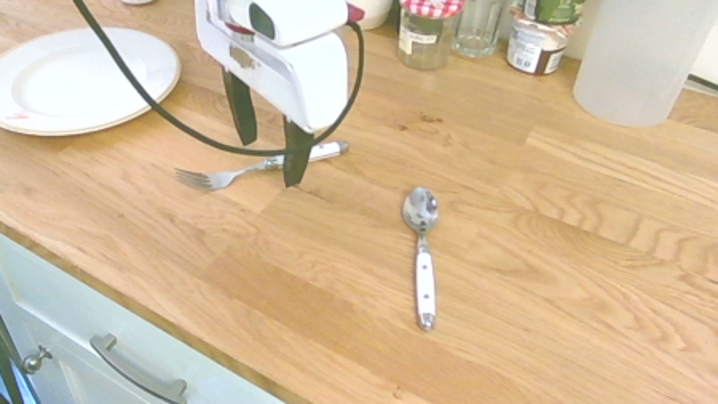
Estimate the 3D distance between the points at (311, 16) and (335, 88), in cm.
6.2
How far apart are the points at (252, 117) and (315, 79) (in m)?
0.18
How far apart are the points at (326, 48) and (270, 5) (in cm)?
5.4
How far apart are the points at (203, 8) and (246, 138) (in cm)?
14.2
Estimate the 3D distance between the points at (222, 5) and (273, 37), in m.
0.06
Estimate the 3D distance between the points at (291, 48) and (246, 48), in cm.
8.6
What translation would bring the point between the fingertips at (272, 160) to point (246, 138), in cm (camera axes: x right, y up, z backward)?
-2.7, 2.3, -2.0
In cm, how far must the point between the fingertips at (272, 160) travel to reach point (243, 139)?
4.1
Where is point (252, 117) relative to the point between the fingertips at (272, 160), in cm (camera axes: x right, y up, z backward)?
-2.0, 4.4, -1.1
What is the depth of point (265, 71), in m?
0.54
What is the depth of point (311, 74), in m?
0.48
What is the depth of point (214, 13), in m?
0.52
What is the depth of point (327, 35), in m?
0.49
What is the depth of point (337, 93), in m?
0.50
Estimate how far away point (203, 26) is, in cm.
61.2
